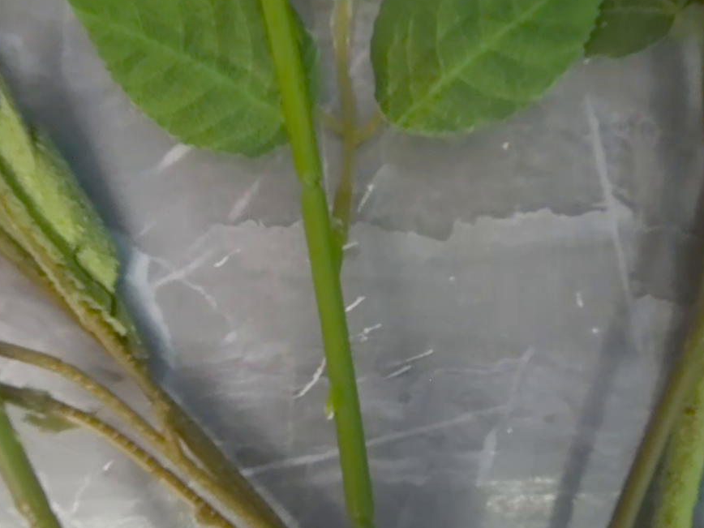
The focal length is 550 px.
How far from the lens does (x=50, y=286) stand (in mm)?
109

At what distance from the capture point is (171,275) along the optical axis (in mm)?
113

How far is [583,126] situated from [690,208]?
0.090 ft

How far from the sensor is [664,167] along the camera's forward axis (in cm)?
11.2

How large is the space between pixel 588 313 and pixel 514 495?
0.128 feet

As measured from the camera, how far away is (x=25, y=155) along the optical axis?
10.4 centimetres

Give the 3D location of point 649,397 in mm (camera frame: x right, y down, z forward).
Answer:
(63, 27, 110)

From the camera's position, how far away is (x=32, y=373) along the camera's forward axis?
11.2 cm

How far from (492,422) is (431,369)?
0.055ft

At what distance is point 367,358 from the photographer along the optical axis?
0.366ft

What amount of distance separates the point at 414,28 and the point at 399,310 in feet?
0.162

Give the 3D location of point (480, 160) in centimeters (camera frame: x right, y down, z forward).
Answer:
(2.6, -1.9, 11.3)

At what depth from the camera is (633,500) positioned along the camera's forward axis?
0.102 m

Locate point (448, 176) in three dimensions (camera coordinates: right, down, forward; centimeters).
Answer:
(2.0, -1.6, 11.3)

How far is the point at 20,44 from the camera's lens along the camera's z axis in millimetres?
115

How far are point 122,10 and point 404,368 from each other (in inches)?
3.36

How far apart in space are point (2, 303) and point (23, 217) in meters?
0.020

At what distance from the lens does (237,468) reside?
110 mm
